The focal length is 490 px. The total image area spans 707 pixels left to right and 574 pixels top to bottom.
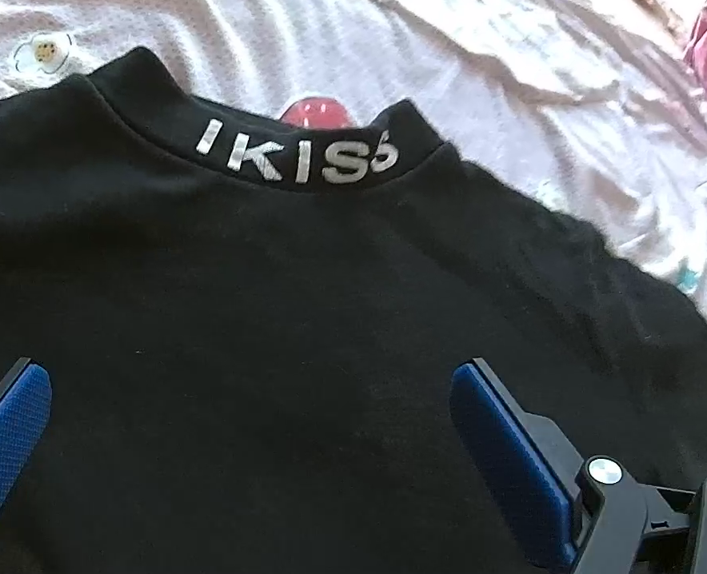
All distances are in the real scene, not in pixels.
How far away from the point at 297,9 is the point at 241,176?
0.467 ft

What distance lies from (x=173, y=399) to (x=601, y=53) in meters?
0.51

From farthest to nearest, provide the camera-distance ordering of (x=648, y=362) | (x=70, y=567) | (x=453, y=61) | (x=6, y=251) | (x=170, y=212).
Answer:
(x=453, y=61) → (x=648, y=362) → (x=170, y=212) → (x=6, y=251) → (x=70, y=567)

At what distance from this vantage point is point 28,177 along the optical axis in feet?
0.47

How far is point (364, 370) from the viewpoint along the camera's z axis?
0.18 metres

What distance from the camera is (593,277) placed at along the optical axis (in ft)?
0.79

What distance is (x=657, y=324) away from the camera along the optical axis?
25.6 centimetres

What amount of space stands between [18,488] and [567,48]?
1.622ft

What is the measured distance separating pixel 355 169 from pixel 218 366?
10.3 cm

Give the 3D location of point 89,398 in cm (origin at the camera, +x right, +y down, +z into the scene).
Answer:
(-7.8, 3.6, 13.3)

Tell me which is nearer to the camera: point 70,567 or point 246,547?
point 70,567

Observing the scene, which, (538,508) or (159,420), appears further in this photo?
(159,420)

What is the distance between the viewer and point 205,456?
14.1 cm

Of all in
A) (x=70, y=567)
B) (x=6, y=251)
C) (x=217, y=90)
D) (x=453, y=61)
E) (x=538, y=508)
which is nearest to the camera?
(x=538, y=508)

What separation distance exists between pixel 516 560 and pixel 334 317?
0.12m

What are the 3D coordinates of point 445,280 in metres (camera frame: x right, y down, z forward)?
(0.040, -0.002, 0.209)

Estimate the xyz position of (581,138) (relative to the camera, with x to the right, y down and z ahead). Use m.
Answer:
(0.172, -0.101, 0.323)

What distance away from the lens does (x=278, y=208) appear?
0.626ft

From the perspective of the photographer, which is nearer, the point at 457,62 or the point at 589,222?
the point at 589,222

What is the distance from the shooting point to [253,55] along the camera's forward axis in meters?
0.23

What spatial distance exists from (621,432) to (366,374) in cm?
14.3

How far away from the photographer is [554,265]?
0.779 feet

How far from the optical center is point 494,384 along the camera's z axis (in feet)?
0.35
